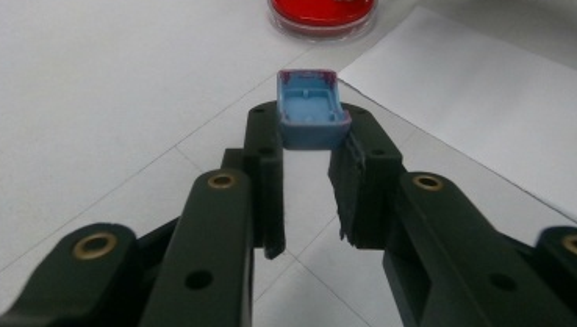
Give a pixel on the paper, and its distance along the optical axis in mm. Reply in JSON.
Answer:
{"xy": [490, 104], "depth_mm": 202}

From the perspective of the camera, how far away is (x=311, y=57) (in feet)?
0.749

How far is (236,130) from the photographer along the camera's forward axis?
193mm

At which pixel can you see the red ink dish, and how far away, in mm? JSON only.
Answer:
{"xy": [311, 2], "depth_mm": 243}

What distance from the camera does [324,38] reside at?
236mm

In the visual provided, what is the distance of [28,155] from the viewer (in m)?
0.185

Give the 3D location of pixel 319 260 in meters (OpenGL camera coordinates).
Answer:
(0.014, -0.043, -0.150)

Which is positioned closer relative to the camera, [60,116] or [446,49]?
[60,116]

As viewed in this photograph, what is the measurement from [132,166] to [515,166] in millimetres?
201

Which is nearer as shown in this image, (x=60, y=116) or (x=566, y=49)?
(x=60, y=116)

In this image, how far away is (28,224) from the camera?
0.529ft

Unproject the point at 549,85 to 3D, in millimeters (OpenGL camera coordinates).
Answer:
(161, 48, -210)

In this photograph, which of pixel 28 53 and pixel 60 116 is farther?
pixel 28 53

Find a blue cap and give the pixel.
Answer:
(308,105)

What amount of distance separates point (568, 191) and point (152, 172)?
0.689 feet

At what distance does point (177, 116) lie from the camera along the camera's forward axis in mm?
200

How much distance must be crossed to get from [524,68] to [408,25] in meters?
0.080

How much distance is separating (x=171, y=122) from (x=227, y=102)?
0.035 meters

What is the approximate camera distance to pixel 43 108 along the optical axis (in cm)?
20.5

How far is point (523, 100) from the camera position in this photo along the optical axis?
203 millimetres
